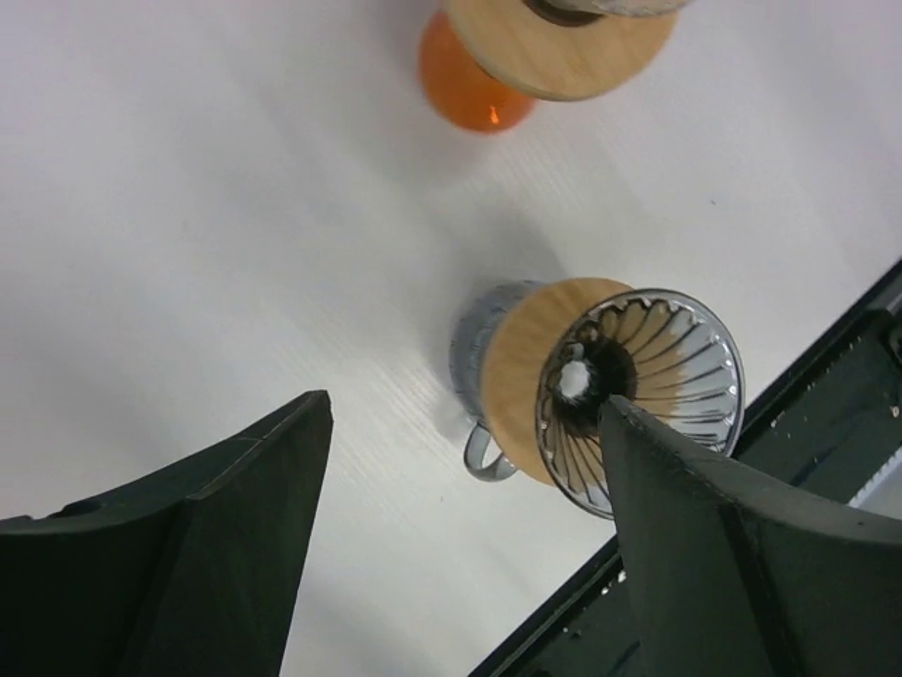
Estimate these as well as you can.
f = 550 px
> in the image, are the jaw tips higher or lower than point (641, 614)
higher
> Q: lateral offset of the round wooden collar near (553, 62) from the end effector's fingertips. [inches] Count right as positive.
+1.6
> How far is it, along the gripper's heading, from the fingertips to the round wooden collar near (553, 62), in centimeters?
17.3
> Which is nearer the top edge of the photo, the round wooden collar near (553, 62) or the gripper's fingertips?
the round wooden collar near (553, 62)
